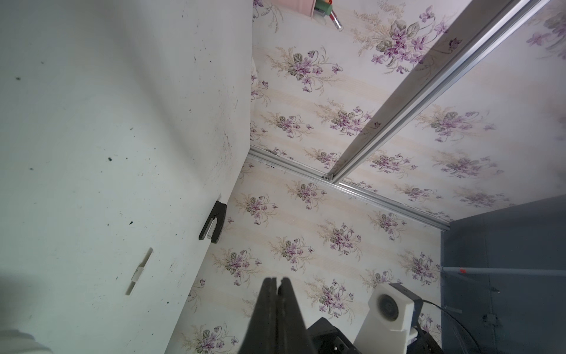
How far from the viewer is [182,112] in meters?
0.249

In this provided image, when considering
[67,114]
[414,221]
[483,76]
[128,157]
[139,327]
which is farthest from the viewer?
[414,221]

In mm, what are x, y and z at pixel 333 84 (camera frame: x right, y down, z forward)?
(140, -219, 514)

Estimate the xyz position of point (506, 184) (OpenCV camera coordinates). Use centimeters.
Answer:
(70.8, 2.8, 61.9)

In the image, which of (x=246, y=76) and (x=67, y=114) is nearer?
(x=67, y=114)

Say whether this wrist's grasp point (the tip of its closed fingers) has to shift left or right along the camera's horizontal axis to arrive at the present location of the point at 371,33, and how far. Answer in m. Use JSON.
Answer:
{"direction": "right", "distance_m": 0.182}

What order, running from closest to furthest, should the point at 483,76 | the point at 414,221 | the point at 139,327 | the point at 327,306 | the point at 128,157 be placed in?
the point at 128,157
the point at 139,327
the point at 483,76
the point at 327,306
the point at 414,221

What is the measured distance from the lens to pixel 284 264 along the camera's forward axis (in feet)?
2.521

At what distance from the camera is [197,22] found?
0.219 meters

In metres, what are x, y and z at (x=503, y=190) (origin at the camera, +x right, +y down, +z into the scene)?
(0.726, 0.046, 0.640)

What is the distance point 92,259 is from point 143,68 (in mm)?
168

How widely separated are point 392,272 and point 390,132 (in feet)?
1.975

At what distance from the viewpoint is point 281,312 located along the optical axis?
0.238 feet

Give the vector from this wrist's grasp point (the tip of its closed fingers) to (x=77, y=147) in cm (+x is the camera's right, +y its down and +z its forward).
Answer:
(-13.9, -6.8, 4.2)

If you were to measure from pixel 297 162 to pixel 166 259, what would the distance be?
639 millimetres

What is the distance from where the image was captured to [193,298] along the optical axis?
2.236 ft

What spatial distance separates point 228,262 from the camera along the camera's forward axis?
73.9cm

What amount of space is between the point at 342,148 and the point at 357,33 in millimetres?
367

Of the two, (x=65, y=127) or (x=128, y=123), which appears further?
(x=128, y=123)

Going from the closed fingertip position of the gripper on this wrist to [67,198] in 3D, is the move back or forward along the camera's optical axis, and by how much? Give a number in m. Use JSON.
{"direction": "forward", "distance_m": 0.046}

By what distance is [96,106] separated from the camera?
14.0cm

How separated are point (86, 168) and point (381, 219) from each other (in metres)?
0.994

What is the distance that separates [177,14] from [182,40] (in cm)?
2.3

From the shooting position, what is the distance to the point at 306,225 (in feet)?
2.740

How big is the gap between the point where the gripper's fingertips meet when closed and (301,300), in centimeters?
75.1

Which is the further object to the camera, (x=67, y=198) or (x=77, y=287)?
(x=77, y=287)

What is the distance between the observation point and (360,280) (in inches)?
31.33
